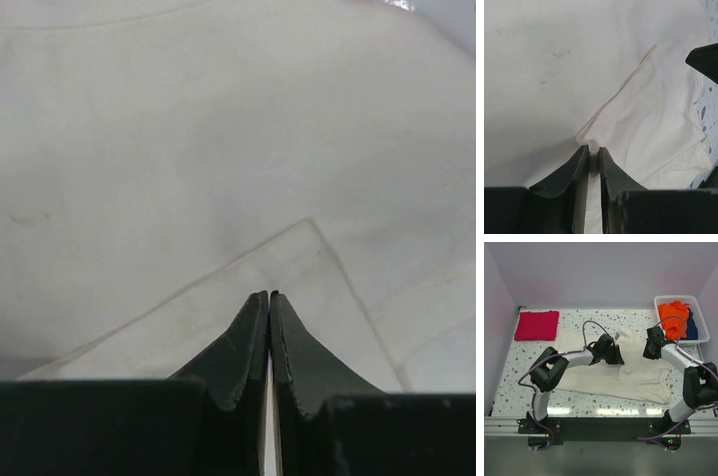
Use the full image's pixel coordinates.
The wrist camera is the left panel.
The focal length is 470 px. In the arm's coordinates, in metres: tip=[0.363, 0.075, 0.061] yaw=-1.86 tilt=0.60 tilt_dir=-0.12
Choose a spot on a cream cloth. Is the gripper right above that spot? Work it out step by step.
Cream cloth: pixel (182, 136)
Spot straight below the gripper: (283, 257)
Gap right in the image ~ -0.040 m
Gap up in the image ~ 0.051 m
Image right, in the arm's axes = (cos(yaw), sin(yaw)) = (cos(-1.86), sin(-1.86)) = (-0.285, -0.958)
Image up, in the arm's axes = (-sin(yaw), cos(yaw)) = (0.958, -0.285)
Move = gap right * image right + gap up * image up = -0.040 * (-0.285, -0.958) + 0.051 * (0.958, -0.285) = (0.060, 0.024) m
Target = tip + move = (0.363, 0.075) + (0.060, 0.024) = (0.423, 0.099) m
Length of the move = sqrt(0.060**2 + 0.024**2) = 0.065 m
Lined up (within 0.02 m)? 0.065 >= 0.02, so no
